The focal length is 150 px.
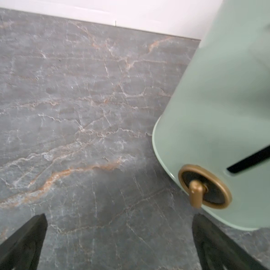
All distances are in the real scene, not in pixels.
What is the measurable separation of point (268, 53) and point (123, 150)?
140 mm

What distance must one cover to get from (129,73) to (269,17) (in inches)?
7.68

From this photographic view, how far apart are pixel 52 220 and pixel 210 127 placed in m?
0.148

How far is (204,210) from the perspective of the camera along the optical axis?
0.543 ft

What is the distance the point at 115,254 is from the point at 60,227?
54 mm

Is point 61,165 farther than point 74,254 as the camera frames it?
Yes

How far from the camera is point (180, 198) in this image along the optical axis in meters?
0.167

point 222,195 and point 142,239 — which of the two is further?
point 142,239

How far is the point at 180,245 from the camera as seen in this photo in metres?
0.147

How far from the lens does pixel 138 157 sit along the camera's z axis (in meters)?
0.180

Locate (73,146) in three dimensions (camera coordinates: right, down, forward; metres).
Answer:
(-0.071, 0.012, 0.171)

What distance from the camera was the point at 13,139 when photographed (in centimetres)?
16.0

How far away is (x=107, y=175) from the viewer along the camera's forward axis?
0.534ft

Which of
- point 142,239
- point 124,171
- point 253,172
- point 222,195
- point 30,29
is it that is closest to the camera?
point 253,172

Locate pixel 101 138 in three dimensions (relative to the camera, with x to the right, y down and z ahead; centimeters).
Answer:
(-4.1, 0.4, 18.2)

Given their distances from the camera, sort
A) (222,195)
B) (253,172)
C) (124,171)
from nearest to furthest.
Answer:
(253,172), (222,195), (124,171)

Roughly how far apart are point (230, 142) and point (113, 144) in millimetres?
120

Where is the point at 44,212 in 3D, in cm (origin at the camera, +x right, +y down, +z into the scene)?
(-8.4, 6.8, 13.5)

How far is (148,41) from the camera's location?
0.296 meters

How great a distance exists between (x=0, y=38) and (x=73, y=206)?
0.922 feet

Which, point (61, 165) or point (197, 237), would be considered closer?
point (197, 237)

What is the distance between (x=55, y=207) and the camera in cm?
14.0

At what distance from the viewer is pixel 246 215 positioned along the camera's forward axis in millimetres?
121
